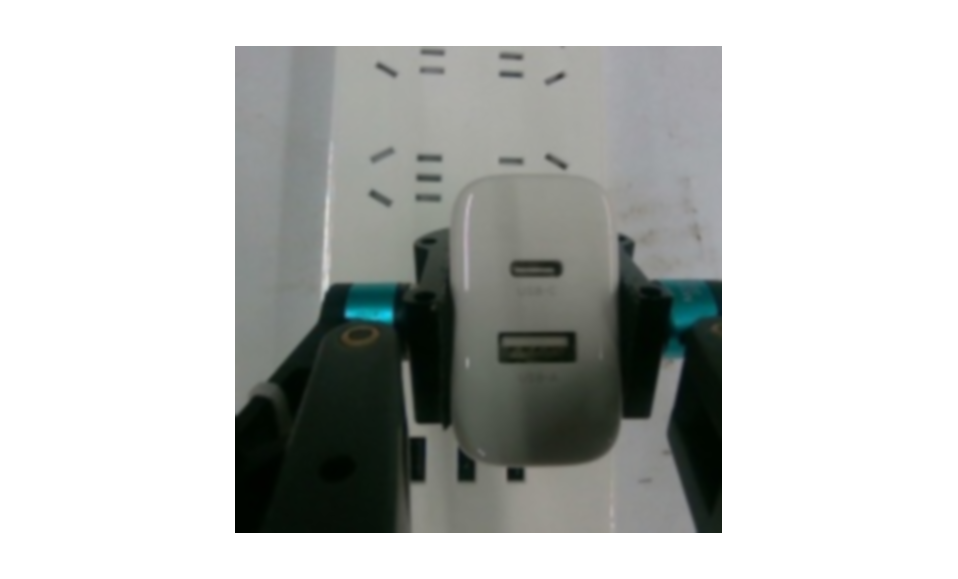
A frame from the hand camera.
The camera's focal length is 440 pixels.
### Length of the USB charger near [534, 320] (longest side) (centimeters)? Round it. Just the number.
6

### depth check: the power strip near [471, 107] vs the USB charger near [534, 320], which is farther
power strip

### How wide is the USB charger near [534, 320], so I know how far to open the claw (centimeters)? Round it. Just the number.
3

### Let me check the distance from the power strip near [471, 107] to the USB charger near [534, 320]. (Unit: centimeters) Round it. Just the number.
8

